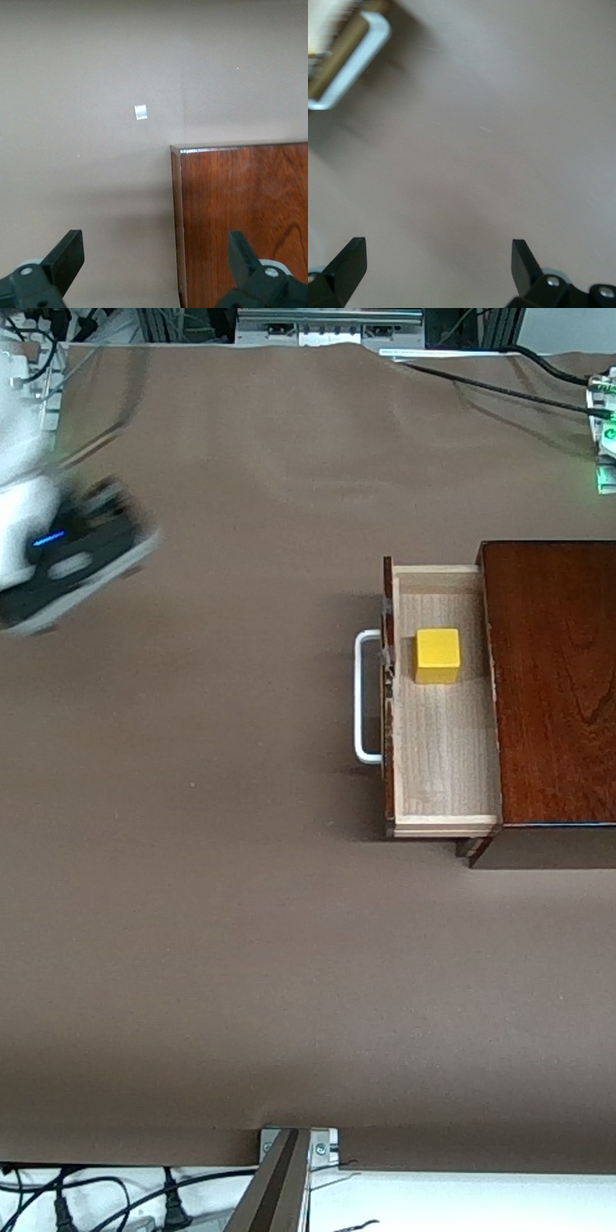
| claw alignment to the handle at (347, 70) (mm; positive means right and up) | -150, 160 |
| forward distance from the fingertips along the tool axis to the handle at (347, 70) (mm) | 223 |
